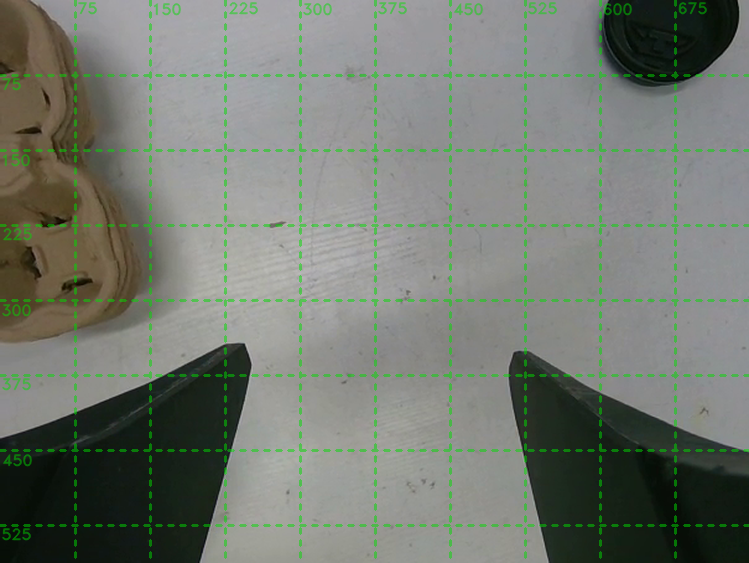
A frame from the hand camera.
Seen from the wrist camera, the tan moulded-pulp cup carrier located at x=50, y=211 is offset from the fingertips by 230 millimeters to the left.
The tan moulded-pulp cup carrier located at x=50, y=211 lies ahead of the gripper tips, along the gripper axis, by 169 millimeters.
